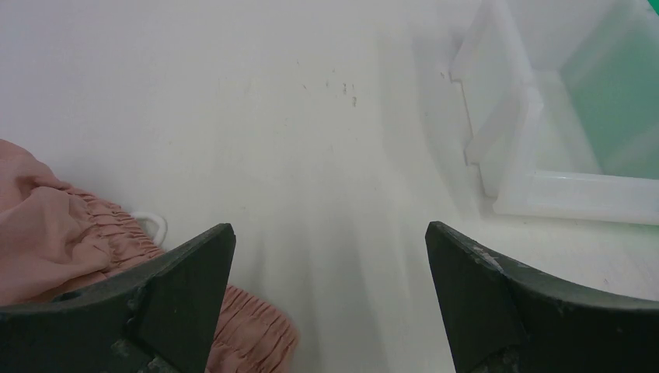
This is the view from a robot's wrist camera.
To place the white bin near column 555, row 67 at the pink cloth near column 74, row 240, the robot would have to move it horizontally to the left in the image.
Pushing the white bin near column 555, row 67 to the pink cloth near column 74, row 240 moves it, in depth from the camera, closer
